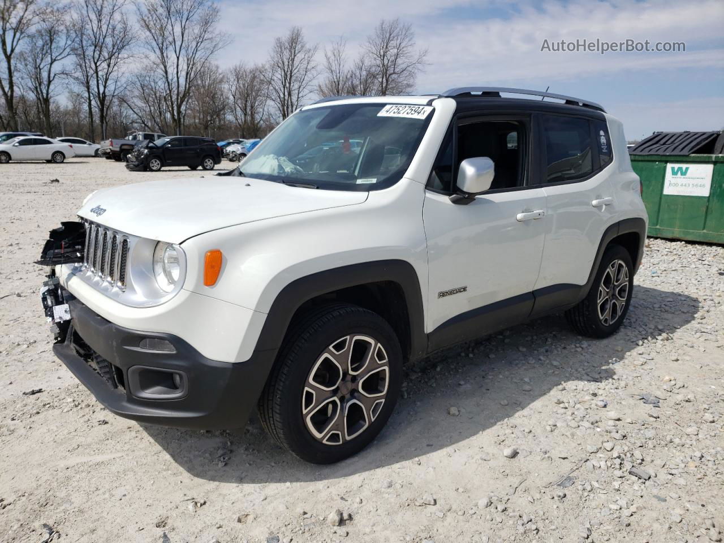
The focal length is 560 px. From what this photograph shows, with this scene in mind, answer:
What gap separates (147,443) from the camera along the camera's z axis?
3.19 meters

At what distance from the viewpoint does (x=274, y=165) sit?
3.77 metres

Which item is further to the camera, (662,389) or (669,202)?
(669,202)

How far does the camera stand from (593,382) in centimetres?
410

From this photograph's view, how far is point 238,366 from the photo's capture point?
8.12ft

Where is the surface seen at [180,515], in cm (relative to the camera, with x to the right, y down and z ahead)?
(-85, 114, 262)

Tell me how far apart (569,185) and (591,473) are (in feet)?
6.93

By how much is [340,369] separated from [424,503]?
30.0 inches

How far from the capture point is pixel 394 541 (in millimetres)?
2484

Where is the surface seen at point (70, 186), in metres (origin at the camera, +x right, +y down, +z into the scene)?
(-8.94, -2.59, 17.22)

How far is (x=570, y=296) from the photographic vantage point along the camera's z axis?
4336 millimetres

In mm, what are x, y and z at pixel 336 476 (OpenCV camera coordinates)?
(-134, 1068, 2926)

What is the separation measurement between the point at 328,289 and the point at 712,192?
8533mm

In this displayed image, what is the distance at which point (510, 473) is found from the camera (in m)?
2.98

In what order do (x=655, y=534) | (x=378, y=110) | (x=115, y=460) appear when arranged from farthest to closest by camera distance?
(x=378, y=110)
(x=115, y=460)
(x=655, y=534)

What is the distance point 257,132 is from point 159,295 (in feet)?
211

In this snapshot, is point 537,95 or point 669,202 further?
point 669,202

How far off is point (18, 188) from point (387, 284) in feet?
54.3

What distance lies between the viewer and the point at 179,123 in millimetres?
54906

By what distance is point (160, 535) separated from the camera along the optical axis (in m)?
2.49

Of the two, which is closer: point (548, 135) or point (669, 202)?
point (548, 135)

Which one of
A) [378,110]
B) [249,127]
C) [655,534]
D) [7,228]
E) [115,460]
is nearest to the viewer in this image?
[655,534]

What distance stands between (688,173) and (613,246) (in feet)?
18.4
